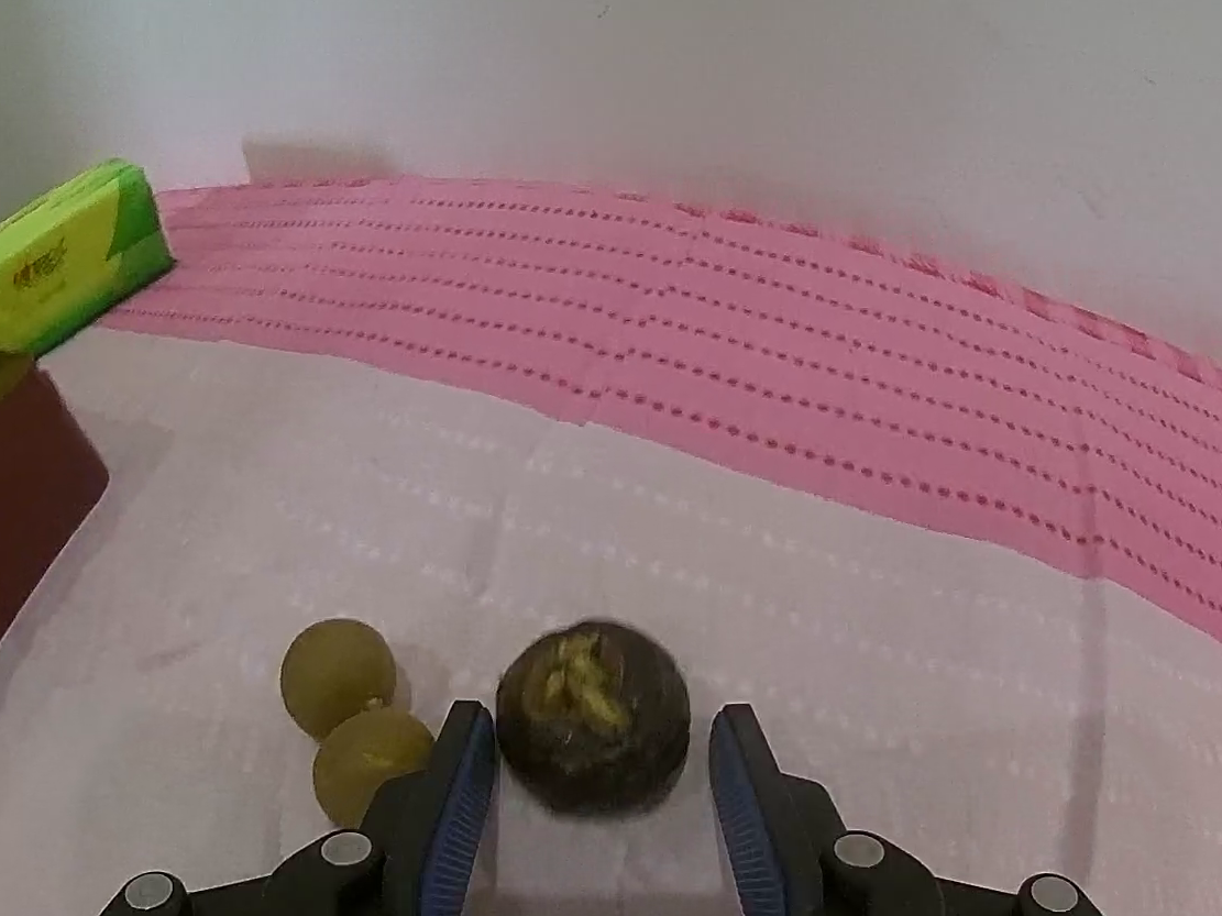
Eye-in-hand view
The dark fruit at pixel (592, 705) is roughly 34mm across.
From the viewpoint of this photo, the dark fruit at pixel (592, 705) is 111mm away.
The camera sees the green fruit at pixel (334, 671) at a depth of 121mm.
